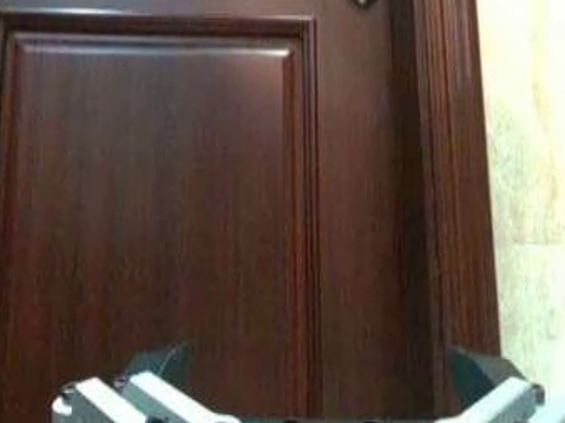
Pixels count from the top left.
Of the spot at (x=240, y=205) and the spot at (x=119, y=418), the one nearer the lens is the spot at (x=119, y=418).
The range from the camera to the spot at (x=465, y=330) is 24 inches.
Going straight from the spot at (x=465, y=330) to the spot at (x=105, y=332) covers 18 inches.
